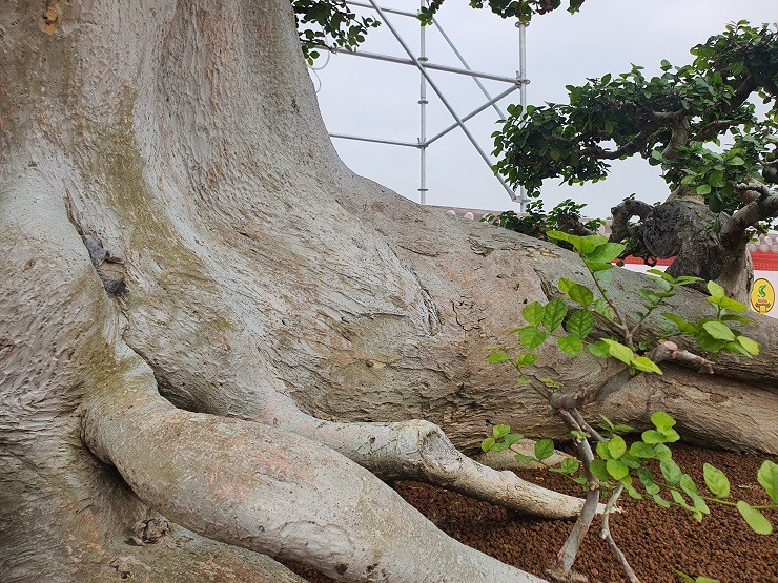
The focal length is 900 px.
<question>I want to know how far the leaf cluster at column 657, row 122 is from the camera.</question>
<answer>146.8 centimeters</answer>
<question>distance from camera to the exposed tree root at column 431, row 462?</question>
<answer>93.0 centimeters</answer>
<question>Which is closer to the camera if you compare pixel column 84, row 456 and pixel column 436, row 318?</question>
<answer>pixel column 84, row 456</answer>
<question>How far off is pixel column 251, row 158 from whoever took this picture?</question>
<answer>118.0 centimeters</answer>
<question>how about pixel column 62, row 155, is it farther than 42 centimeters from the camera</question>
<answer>yes</answer>
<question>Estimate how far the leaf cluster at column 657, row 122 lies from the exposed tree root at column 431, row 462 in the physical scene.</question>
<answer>80.8 centimeters</answer>
